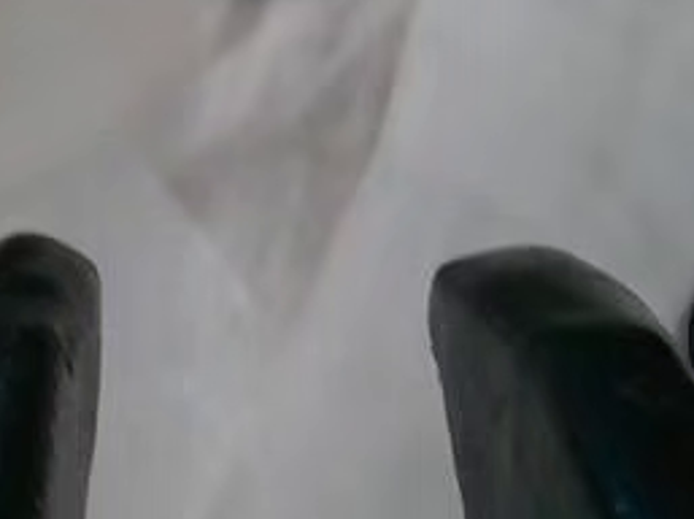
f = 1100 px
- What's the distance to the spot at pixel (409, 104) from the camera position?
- The spot at pixel (409, 104) sits about 25.5 in away.
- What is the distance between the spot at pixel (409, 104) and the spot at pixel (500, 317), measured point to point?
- The distance is about 22.4 in.
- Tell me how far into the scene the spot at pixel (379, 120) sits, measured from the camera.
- Its depth is about 25.6 in.
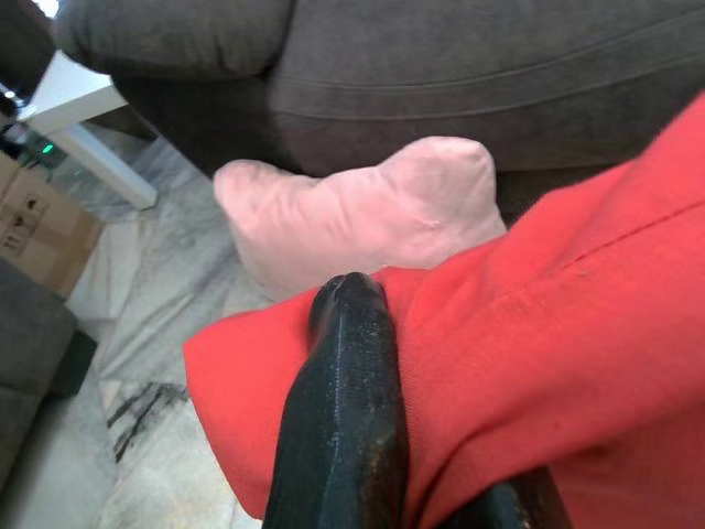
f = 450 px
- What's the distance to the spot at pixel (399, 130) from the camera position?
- The spot at pixel (399, 130) sits about 20.6 in away.
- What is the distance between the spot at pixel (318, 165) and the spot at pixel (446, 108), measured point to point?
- The distance is about 7.7 in.
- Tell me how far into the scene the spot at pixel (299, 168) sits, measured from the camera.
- Its depth is about 24.8 in.
